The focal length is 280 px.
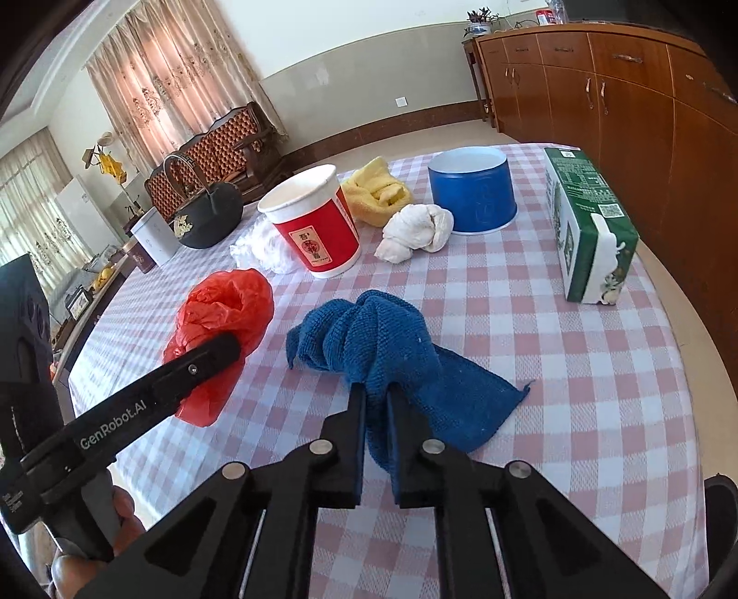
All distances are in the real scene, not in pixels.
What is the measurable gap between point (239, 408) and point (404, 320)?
140 mm

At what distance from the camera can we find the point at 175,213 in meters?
0.393

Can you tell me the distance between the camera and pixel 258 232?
0.259 metres

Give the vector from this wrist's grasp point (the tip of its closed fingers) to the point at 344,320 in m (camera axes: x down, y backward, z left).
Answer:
(-0.035, -0.004, 0.014)

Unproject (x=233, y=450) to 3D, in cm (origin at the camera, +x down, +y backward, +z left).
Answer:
(8.9, -15.8, 9.2)

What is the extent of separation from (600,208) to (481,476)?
0.152m

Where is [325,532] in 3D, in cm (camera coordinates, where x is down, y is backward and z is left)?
(10.6, -10.9, 2.3)

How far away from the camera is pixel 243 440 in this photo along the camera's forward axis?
0.527 feet

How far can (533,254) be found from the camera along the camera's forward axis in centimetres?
17.7

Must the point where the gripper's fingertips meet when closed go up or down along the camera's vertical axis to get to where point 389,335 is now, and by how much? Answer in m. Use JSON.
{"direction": "up", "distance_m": 0.029}

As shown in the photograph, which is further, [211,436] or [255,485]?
[211,436]

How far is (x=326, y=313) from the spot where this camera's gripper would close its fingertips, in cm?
4.6

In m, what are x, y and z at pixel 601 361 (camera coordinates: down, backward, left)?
(0.024, -0.113, -0.122)

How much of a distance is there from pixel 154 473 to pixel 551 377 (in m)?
0.301

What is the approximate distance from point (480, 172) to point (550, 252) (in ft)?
0.256

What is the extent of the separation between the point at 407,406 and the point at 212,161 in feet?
9.356

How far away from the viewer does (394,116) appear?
1.995 m

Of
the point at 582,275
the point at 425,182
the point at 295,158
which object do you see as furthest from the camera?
the point at 295,158

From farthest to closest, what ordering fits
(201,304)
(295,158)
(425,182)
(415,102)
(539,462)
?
(295,158) → (415,102) → (425,182) → (201,304) → (539,462)

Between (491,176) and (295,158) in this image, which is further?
(295,158)

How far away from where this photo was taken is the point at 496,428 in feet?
0.381

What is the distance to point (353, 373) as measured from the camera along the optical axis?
117mm

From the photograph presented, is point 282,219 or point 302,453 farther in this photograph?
point 282,219

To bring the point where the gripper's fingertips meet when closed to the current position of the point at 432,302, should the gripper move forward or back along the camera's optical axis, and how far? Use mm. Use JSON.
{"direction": "forward", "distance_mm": 53}

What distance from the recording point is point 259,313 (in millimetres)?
156

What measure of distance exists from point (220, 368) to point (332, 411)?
67 mm

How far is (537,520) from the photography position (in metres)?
0.044
